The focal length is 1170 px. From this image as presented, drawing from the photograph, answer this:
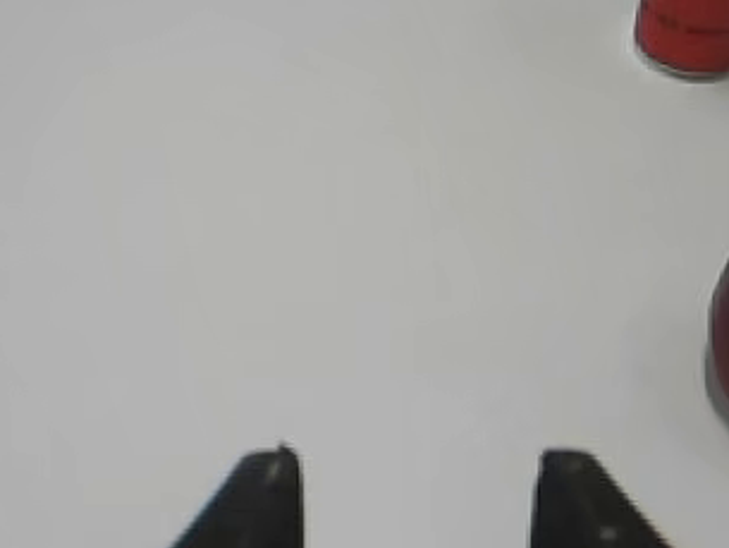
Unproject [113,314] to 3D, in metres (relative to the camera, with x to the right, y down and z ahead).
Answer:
(-0.094, 0.015, 0.446)

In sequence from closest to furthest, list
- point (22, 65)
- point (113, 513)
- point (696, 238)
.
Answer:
point (113, 513) < point (696, 238) < point (22, 65)

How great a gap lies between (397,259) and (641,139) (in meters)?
0.126

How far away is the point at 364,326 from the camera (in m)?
0.437

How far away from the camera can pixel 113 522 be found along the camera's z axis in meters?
0.389

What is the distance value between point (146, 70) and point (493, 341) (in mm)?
222

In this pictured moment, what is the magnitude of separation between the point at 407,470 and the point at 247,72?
22.6 cm

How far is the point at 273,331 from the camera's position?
0.438m

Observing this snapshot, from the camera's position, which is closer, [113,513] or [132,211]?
[113,513]

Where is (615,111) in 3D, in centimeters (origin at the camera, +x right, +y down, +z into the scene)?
(11.1, -7.2, 51.4)

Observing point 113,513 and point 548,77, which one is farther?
point 548,77

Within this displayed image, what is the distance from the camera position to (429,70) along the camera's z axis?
0.537 metres

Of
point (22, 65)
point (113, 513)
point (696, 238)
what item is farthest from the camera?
point (22, 65)

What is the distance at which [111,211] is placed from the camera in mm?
483

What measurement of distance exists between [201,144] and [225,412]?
0.142 metres

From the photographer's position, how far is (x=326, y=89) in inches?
20.88

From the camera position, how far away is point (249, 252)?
0.465 meters

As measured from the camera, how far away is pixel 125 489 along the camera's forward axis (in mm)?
397

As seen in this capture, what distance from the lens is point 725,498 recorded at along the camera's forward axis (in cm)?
38.2

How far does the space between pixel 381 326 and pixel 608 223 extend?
10.4 cm

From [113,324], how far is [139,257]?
0.034m

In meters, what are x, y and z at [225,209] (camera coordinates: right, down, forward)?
(-0.057, -0.027, 0.482)

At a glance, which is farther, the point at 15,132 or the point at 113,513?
the point at 15,132
